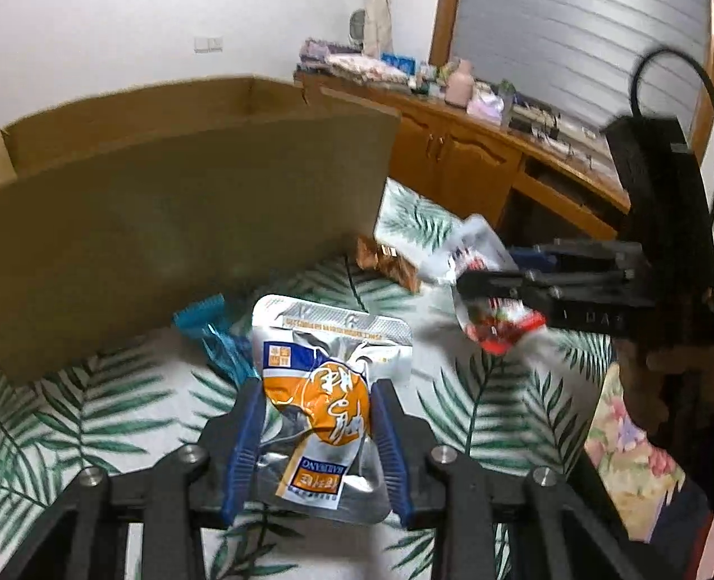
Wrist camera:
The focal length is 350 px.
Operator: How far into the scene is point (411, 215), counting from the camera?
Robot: about 37 cm
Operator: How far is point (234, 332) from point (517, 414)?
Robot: about 19 cm
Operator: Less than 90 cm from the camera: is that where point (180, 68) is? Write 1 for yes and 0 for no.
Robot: 0
